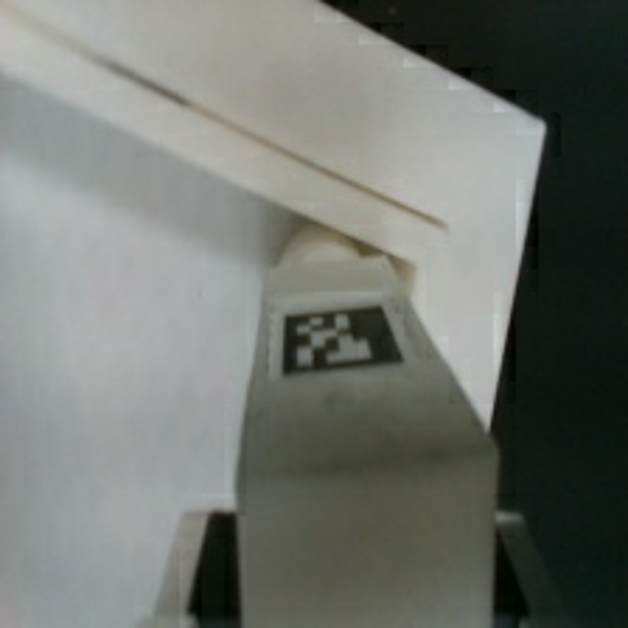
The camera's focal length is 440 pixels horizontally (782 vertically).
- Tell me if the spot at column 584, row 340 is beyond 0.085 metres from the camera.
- Yes
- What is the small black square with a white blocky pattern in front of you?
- It is a printed fiducial marker, similar to an AprilTag.
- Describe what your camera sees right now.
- A pale, blocky part with a black-and-white square marker on it extends up from the bottom of the view. Its far end meets the inside corner of a white frame-like piece with a thin slot in it. There is a plain pale surface on the left and a dark area on the right.
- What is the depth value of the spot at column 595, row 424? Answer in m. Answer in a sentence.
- The distance between the lens and the spot at column 595, row 424 is 0.158 metres.
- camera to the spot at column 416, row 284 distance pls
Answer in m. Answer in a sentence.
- The z-distance from the camera to the spot at column 416, row 284 is 0.116 metres.
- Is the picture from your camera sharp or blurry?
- Somewhat blurry and low in detail.
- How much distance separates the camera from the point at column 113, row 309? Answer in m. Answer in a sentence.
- Looking through the camera, the point at column 113, row 309 is about 0.138 metres away.
